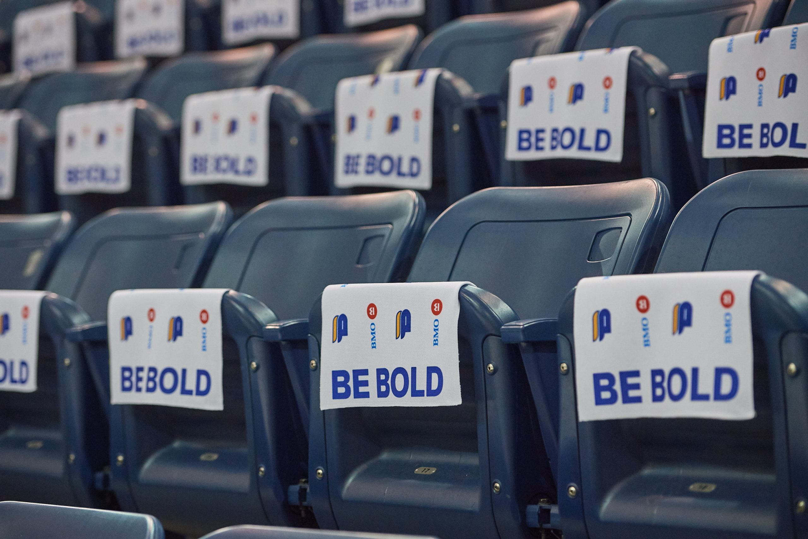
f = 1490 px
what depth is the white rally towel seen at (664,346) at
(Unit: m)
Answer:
around 2.175 m
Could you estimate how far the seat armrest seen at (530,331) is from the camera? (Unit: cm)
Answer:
around 229.3 cm
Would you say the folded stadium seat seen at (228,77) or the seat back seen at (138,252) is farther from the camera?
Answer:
the folded stadium seat
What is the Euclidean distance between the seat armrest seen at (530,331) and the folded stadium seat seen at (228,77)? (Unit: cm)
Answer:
around 210.3 cm
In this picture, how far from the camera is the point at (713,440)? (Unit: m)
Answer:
around 2.247 m
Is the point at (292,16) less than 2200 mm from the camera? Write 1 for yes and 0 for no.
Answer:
0
